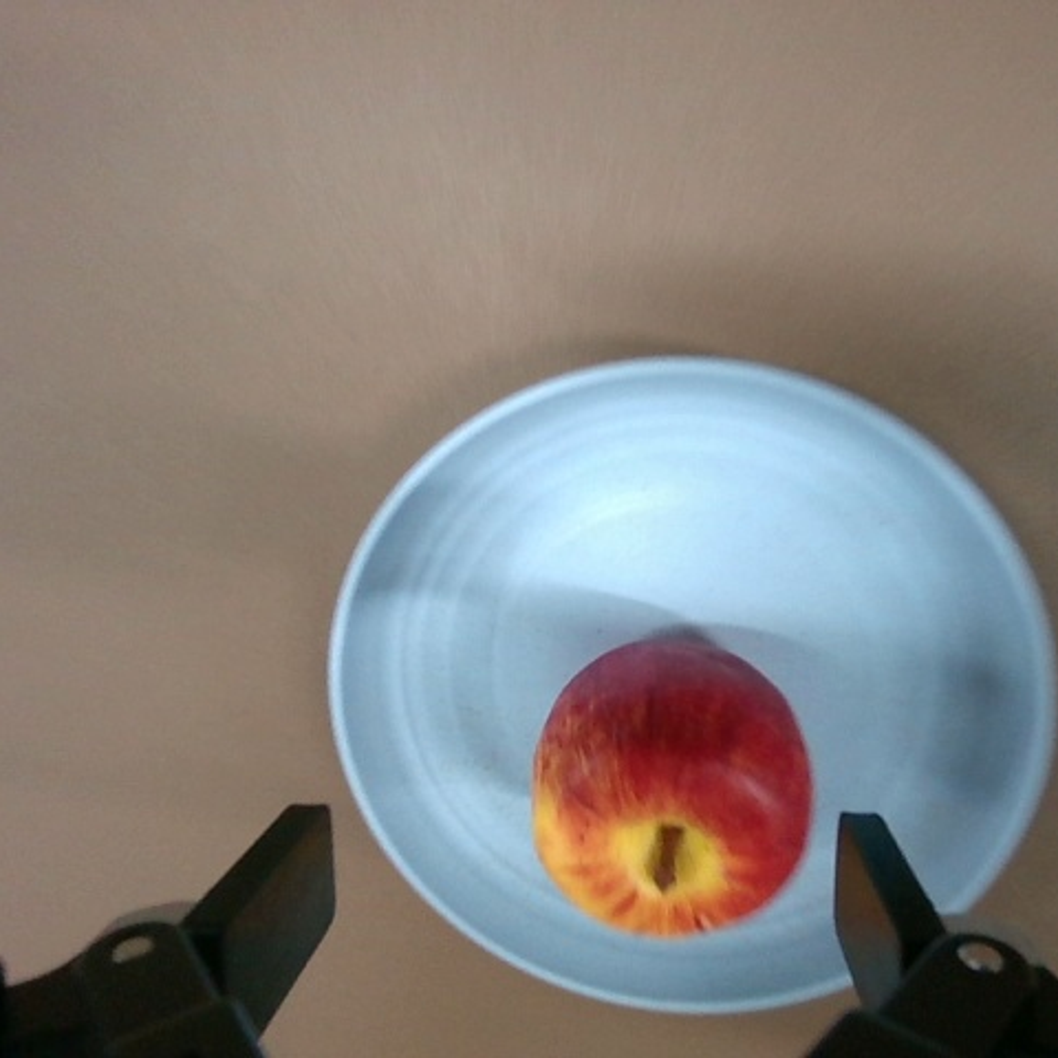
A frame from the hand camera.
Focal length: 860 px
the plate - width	20 cm
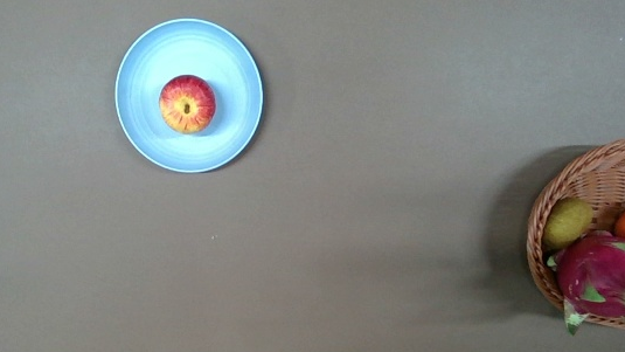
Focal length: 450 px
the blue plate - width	20 cm
